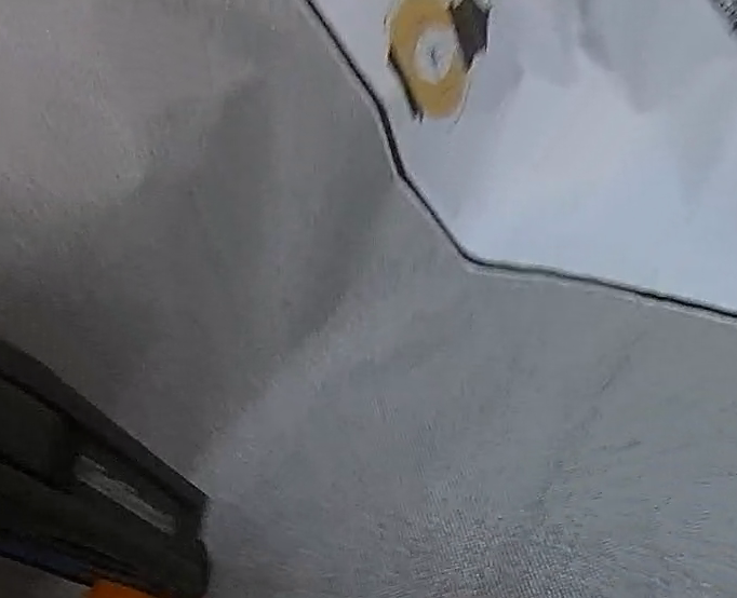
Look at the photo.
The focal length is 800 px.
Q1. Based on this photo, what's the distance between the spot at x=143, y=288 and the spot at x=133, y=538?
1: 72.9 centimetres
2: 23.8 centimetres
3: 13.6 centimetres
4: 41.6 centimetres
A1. 3

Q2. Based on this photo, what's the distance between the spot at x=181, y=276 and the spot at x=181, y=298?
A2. 0.7 centimetres.

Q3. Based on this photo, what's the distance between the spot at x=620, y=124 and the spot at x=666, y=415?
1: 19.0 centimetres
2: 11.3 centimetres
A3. 1

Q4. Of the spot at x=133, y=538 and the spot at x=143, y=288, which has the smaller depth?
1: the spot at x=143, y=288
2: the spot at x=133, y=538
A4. 2

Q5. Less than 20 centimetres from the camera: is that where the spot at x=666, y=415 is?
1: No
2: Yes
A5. 1

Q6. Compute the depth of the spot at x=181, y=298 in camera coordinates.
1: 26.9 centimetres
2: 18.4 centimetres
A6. 1

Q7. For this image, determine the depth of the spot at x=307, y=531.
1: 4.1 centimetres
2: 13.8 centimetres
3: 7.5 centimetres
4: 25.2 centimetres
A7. 4

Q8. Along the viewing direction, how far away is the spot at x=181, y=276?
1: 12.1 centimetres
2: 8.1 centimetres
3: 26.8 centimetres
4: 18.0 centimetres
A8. 3

